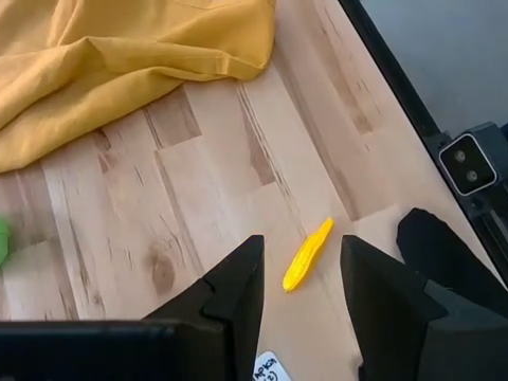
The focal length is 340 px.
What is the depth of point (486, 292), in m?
0.26
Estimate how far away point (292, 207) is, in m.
0.29
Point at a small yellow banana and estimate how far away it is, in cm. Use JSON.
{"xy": [302, 264], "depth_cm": 26.0}
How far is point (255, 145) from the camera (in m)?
0.30
